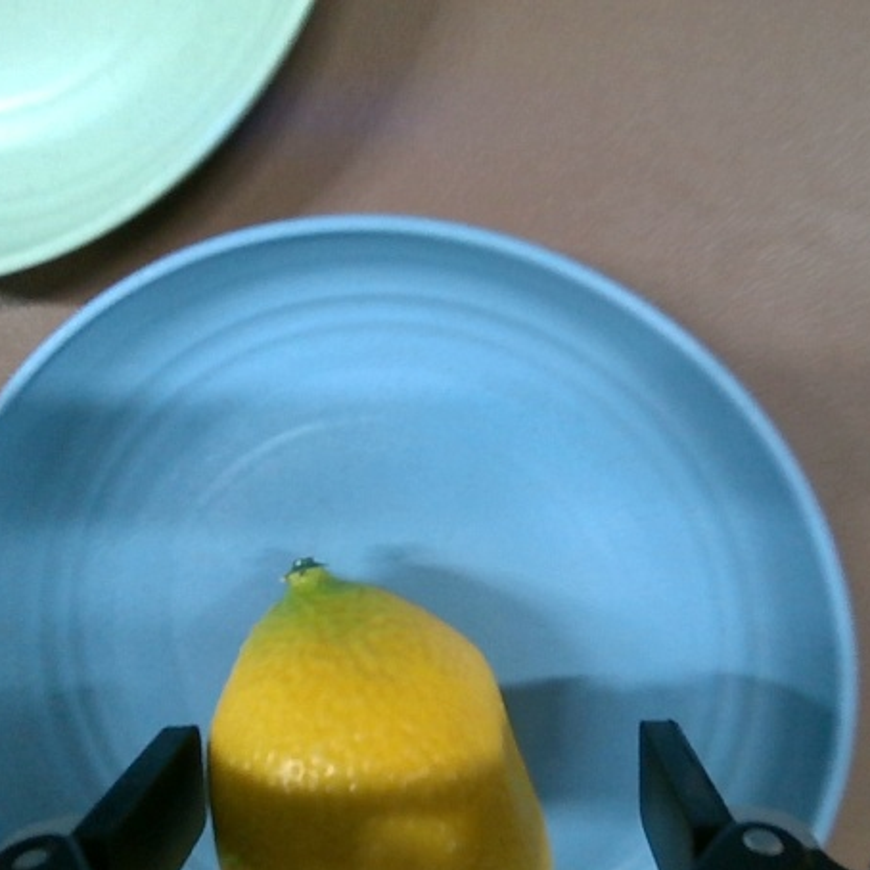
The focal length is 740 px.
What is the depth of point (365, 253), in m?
0.141
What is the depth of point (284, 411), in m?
0.158
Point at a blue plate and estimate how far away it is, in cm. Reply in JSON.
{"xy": [432, 407], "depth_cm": 15.6}
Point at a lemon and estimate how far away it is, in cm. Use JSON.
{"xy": [372, 794], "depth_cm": 11.8}
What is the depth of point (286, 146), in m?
0.160
